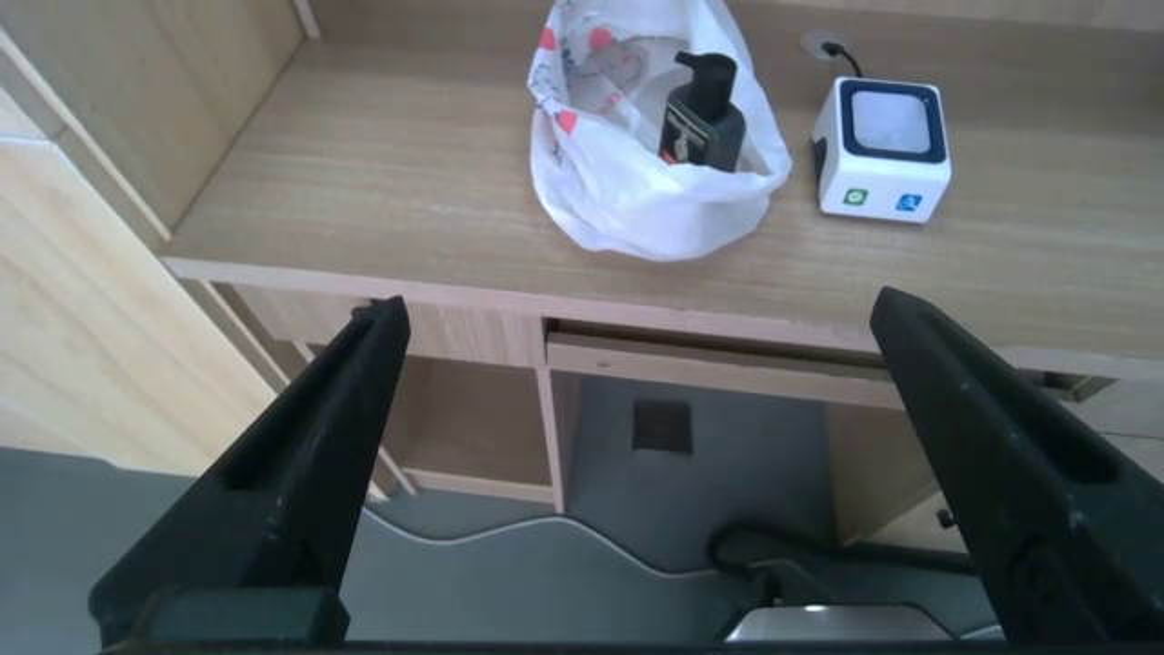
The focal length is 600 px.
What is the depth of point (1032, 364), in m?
0.482
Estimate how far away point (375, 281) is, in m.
0.486
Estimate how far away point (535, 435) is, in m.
1.052
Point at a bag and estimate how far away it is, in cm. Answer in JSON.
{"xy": [652, 210], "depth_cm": 43.1}
